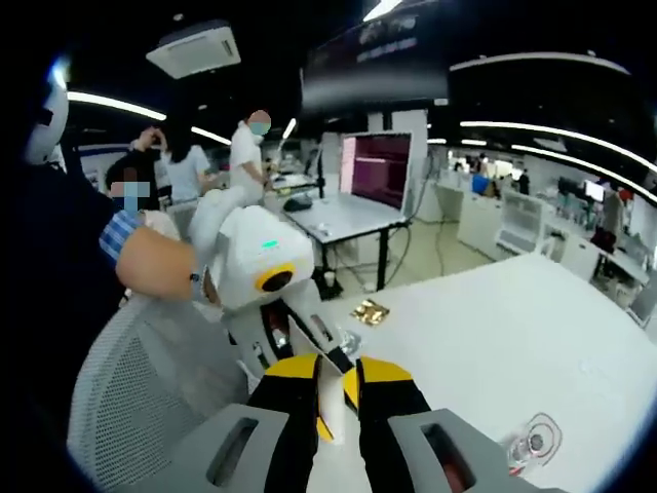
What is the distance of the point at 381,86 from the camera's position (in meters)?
0.43

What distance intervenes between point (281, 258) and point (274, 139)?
5071mm

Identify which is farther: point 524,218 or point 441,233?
point 441,233

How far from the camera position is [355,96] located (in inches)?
20.05

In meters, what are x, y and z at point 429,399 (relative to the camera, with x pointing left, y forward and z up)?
(-0.126, 0.246, -0.204)

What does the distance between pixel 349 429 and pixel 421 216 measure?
350.8cm

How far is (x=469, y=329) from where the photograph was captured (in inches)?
14.49

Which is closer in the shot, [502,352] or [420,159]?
[502,352]

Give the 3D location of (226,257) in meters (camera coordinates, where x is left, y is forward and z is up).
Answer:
(0.068, 0.116, 0.000)

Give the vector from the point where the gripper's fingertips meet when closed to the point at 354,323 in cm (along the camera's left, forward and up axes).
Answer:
(-1.4, 27.9, -7.3)

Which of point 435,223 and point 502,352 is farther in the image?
point 435,223

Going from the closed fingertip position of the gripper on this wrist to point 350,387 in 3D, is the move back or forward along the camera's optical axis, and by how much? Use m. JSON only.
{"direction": "forward", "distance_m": 0.028}

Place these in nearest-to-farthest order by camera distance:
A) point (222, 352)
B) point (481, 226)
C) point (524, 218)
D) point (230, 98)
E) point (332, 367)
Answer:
point (332, 367) < point (222, 352) < point (524, 218) < point (481, 226) < point (230, 98)

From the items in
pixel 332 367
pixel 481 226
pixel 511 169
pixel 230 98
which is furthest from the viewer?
pixel 511 169

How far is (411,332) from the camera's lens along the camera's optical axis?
0.38 m

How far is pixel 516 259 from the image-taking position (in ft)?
2.16

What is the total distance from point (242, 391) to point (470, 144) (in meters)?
5.41

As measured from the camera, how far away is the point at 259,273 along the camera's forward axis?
11.7 centimetres

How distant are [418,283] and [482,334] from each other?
0.719 ft

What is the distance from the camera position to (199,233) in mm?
115

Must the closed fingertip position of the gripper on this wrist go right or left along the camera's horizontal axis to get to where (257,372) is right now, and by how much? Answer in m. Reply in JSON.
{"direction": "left", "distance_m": 0.075}

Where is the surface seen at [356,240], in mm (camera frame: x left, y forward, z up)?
(-139, 2028, 149)

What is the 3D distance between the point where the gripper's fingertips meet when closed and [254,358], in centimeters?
8.2

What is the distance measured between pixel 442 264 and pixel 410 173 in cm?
192.1

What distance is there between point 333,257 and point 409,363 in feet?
6.45

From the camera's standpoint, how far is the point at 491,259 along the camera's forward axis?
2.25 metres

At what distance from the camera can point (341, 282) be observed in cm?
182.8
